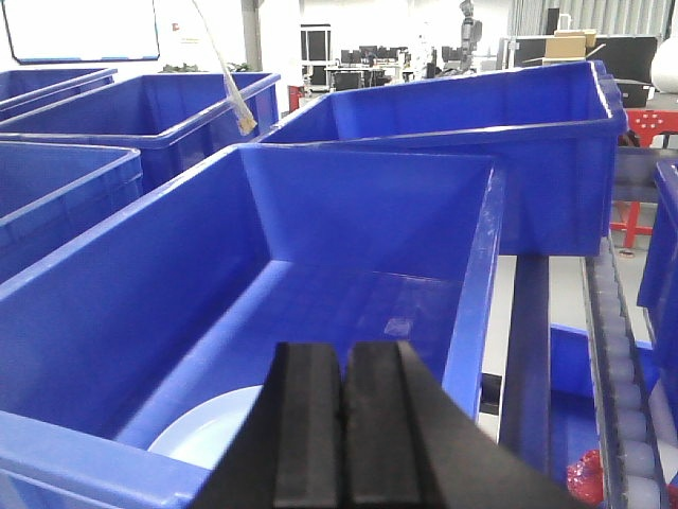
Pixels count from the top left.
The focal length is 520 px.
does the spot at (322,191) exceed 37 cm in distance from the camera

Yes

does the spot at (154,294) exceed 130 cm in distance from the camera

No

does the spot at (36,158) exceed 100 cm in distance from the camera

No

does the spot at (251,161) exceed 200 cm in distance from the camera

No

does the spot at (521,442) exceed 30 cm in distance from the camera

Yes

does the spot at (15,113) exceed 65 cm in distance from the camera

Yes

